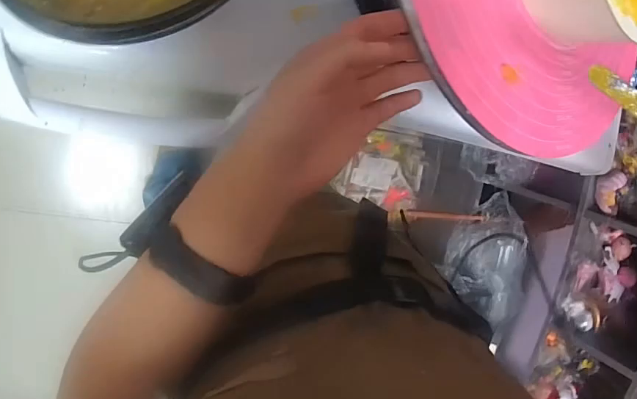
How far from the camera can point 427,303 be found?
34.3cm

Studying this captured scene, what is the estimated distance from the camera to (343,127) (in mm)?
296

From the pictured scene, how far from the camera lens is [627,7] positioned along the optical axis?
22.8cm

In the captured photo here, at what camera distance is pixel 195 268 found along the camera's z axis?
265 millimetres

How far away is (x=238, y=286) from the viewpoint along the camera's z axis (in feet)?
0.894

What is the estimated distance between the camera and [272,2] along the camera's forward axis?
0.352 metres

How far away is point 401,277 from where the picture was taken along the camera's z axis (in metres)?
0.366

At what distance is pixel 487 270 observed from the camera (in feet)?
3.683

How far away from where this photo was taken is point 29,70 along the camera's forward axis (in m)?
0.325
